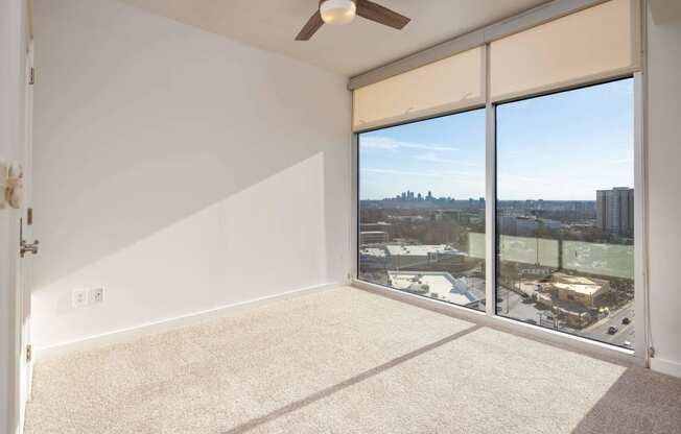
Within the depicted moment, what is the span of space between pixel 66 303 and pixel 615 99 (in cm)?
411

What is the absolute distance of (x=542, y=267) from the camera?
280 centimetres

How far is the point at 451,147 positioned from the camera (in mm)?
3443

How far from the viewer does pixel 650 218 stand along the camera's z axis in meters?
2.25

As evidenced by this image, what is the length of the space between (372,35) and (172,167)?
2115 millimetres

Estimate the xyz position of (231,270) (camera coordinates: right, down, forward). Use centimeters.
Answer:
(-103, 51, 329)

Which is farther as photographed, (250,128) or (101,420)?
(250,128)

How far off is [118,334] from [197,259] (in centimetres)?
80

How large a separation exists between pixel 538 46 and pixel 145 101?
312 centimetres

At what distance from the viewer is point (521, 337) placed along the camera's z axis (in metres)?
2.72

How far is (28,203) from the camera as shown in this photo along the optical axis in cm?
203

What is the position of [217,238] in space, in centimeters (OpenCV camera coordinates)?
(-113, 20, 320)

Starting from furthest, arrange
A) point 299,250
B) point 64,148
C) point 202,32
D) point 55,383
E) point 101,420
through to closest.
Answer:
1. point 299,250
2. point 202,32
3. point 64,148
4. point 55,383
5. point 101,420

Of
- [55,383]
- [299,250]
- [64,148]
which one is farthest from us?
[299,250]

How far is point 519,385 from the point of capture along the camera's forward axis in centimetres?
203

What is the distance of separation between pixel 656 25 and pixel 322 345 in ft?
10.1

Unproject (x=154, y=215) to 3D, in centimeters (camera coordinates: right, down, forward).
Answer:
(-152, -1, 284)

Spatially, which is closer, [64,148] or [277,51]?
[64,148]

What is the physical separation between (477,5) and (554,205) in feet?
5.43

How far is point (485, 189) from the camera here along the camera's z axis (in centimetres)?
311

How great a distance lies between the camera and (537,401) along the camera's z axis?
1.87 m

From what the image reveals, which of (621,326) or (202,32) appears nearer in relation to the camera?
(621,326)

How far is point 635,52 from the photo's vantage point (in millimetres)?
2248
